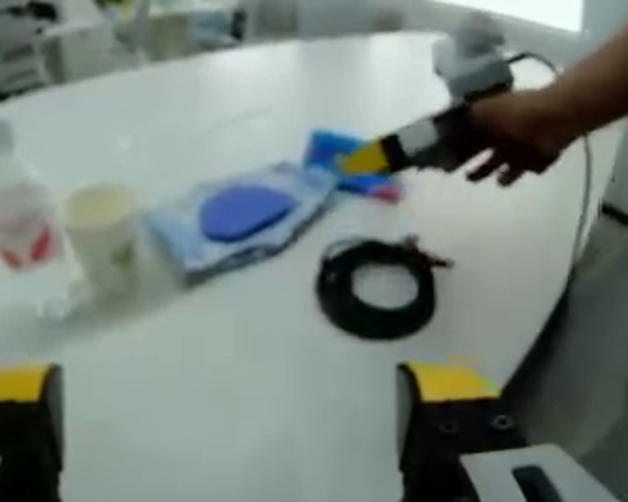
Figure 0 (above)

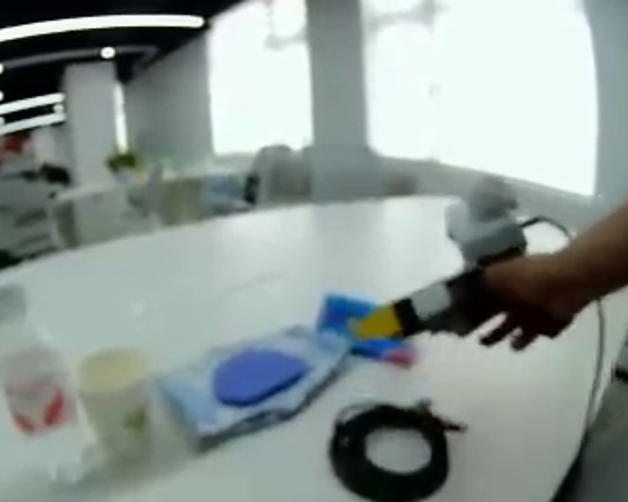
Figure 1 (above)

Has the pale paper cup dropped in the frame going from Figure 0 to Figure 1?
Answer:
Yes
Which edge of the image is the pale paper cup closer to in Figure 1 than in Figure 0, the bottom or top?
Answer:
Bottom
